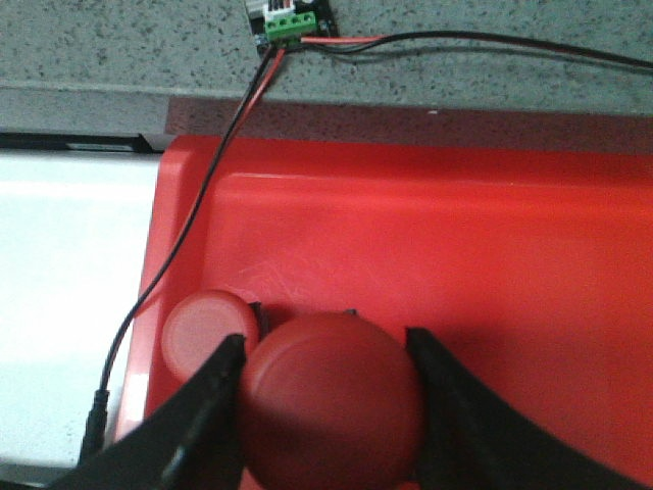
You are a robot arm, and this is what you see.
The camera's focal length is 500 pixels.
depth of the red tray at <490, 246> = 28.2 cm
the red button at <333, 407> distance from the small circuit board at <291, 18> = 16.5 cm
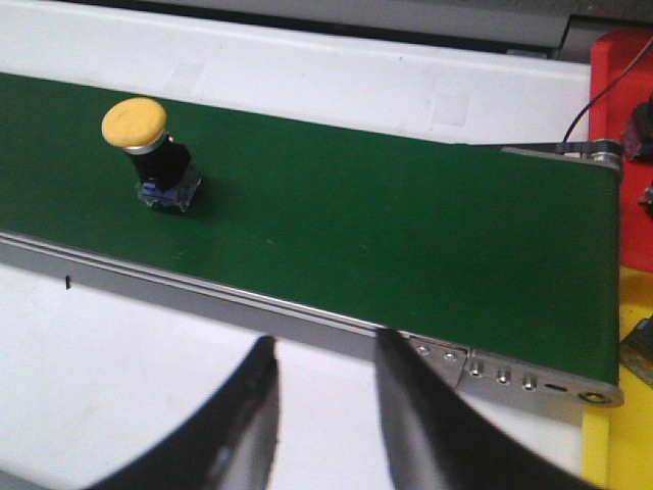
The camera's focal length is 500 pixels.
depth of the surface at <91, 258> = 33.9 cm
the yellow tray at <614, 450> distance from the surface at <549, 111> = 28.8 cm
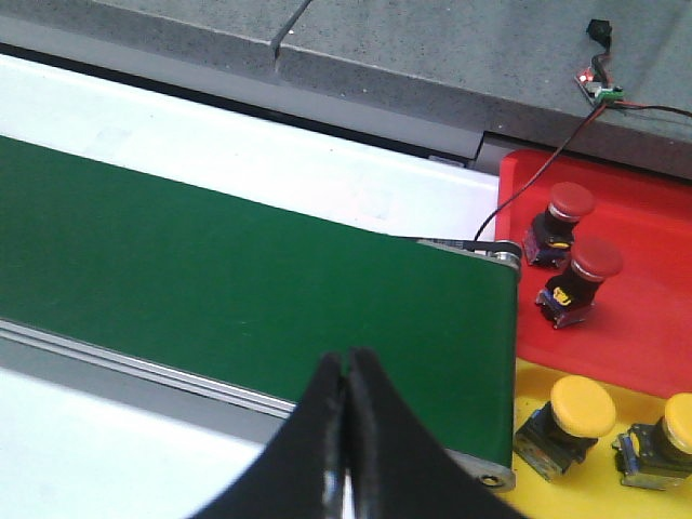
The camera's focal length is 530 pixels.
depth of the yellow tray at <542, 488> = 35.3 cm
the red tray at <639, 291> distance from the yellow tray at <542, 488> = 21.3 cm
